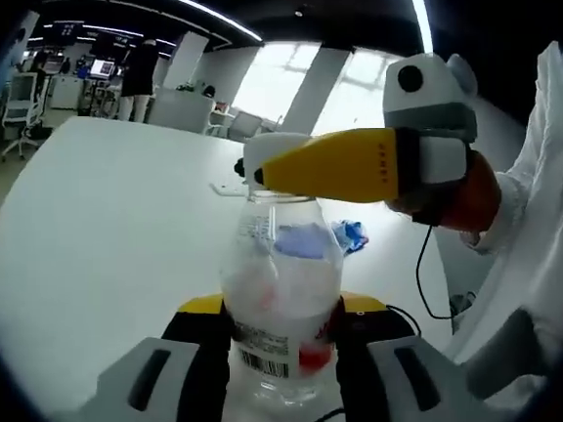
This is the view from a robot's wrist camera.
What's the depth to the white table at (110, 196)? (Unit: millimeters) 241 millimeters
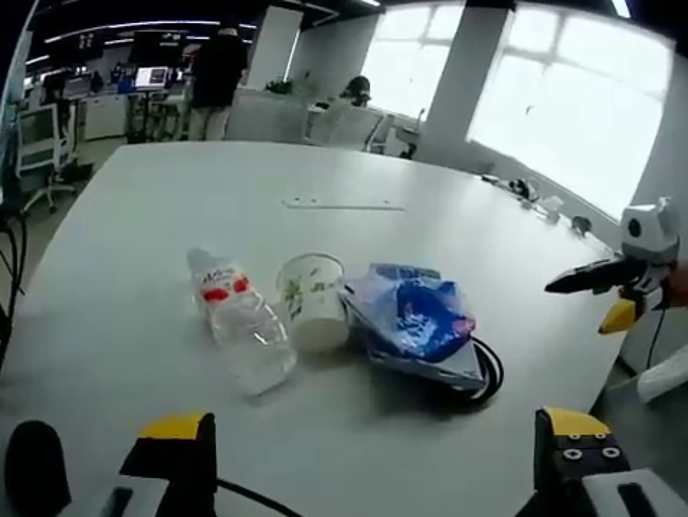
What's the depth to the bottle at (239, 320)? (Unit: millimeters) 238 millimeters
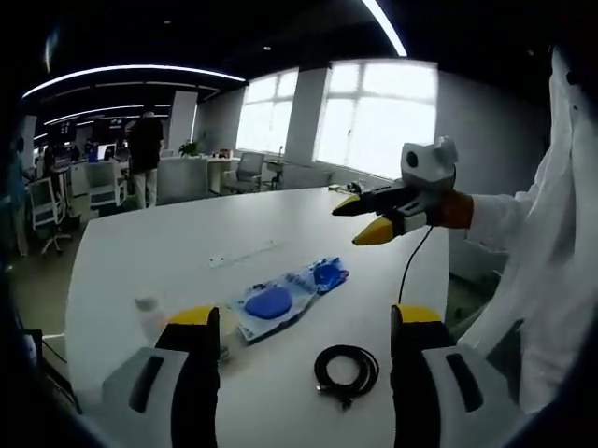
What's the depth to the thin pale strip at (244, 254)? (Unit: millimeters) 576 millimeters
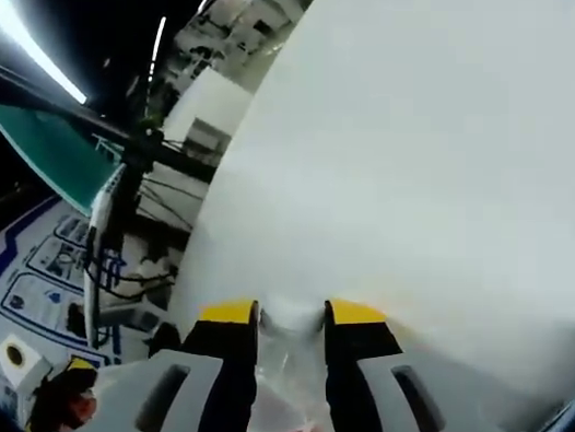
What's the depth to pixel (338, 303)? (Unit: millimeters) 105 millimeters
